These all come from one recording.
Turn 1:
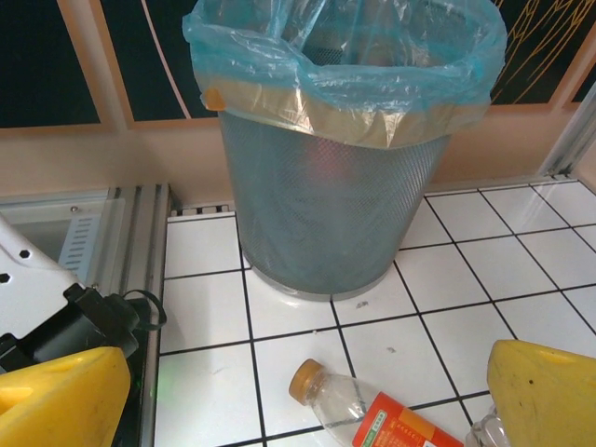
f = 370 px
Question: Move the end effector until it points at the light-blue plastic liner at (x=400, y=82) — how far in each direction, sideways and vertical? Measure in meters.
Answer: right by 0.061 meters, up by 0.052 meters

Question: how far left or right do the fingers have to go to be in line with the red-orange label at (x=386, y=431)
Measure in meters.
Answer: right by 0.069 meters

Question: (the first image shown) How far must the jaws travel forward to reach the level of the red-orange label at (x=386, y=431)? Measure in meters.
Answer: roughly 0.122 meters

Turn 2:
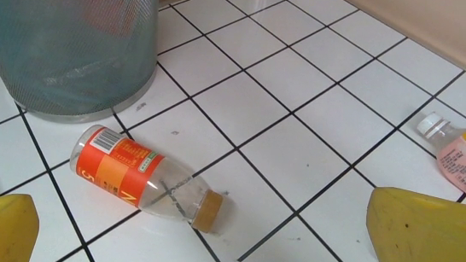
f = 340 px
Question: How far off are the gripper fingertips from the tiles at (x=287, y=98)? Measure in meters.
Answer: roughly 0.407 meters

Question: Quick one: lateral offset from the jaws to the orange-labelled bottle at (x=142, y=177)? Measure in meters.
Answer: left by 0.052 meters

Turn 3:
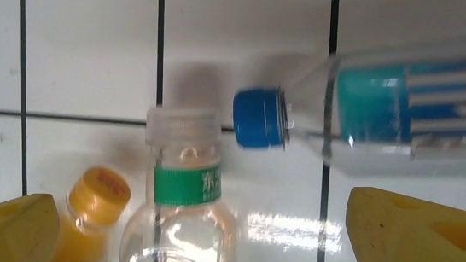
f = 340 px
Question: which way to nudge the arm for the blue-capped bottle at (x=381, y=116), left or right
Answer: right

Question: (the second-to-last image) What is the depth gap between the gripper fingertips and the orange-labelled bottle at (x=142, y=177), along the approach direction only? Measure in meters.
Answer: roughly 0.184 meters

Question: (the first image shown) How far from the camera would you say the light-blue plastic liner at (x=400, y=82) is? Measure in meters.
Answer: roughly 0.225 meters

